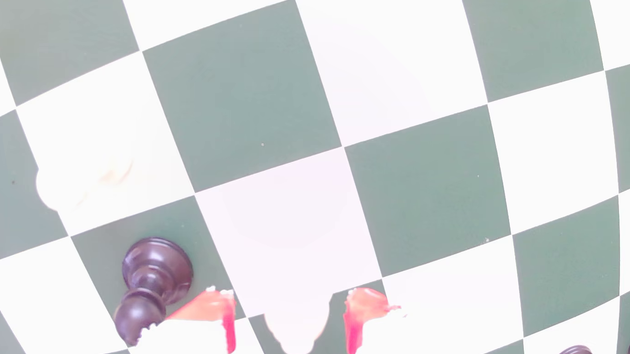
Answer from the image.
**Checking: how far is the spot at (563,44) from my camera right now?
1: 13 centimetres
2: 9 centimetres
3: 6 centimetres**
1

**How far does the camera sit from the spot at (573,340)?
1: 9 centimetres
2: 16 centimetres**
2

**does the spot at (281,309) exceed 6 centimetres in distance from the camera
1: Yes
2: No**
1

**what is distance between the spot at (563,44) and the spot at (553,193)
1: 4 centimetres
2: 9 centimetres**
1

